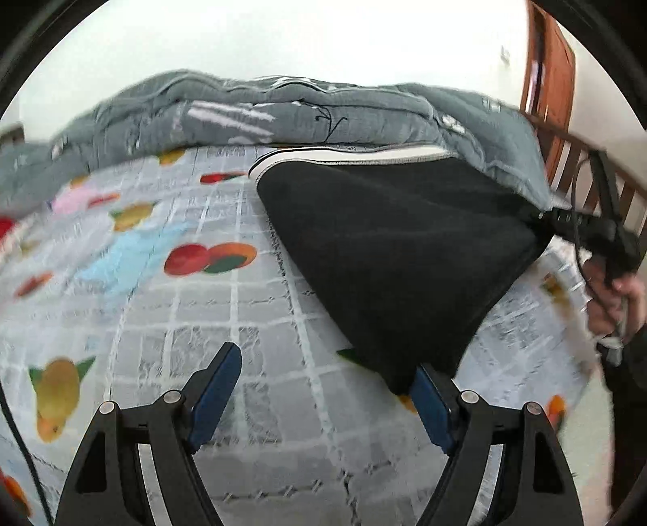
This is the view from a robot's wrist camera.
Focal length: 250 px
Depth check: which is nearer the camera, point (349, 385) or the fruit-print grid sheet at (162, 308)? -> point (349, 385)
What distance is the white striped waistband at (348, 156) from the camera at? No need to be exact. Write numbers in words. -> twenty-eight centimetres
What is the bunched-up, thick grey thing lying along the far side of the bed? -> A quilt or blanket.
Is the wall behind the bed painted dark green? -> No, the wall is white.
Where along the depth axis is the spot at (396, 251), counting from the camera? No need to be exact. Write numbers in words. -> fourteen centimetres
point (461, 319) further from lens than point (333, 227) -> nope
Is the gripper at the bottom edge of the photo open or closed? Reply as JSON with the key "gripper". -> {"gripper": "open"}
